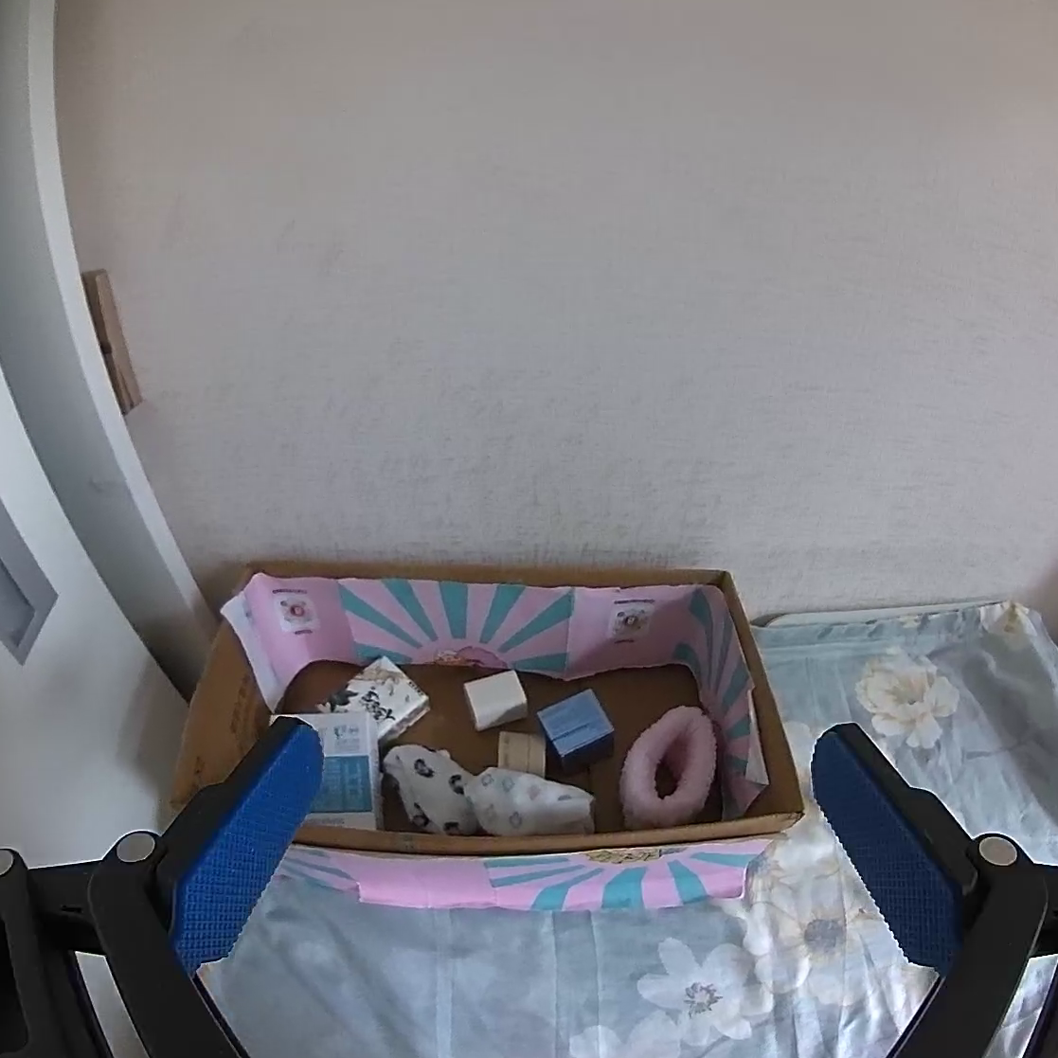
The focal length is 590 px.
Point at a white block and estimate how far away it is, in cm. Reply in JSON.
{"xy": [495, 701], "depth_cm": 37.4}
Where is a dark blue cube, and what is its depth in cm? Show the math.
Pixel: (576, 729)
Opposite edges: (563, 699), (591, 763)
Size in the image = √((591 - 563)² + (763 - 699)²) = 70 px
Real size ≈ 4.4 cm
Depth = focal length · real size / size in the image = 590 · 4.4 / 70 = 37.1 cm
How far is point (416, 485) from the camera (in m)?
0.309
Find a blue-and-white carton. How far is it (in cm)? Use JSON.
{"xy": [347, 772], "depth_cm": 29.8}
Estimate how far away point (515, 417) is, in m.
0.289
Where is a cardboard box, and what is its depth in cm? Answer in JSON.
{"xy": [778, 739], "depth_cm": 28.9}
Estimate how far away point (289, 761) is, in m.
0.094
